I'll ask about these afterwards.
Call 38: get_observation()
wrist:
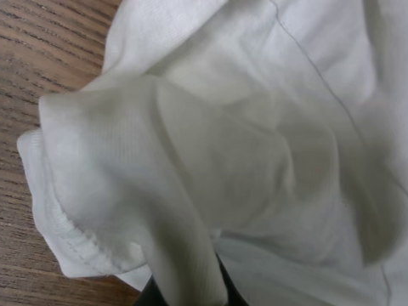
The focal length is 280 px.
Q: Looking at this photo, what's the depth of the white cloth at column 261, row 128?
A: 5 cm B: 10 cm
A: B
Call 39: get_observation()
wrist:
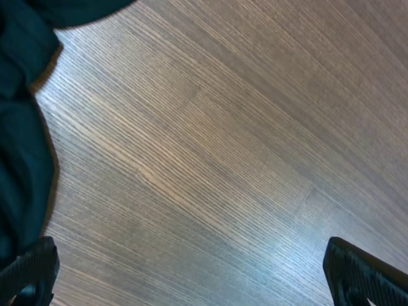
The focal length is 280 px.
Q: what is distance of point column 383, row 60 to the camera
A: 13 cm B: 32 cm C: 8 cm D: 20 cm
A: B
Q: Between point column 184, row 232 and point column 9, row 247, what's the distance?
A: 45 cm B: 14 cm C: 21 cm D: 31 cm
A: B
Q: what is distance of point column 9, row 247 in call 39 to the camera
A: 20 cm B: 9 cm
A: A
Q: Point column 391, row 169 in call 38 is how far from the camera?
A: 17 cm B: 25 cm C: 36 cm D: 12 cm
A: D
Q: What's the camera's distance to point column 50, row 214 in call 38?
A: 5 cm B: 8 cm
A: B
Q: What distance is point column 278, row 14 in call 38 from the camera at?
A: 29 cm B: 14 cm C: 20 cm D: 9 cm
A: D
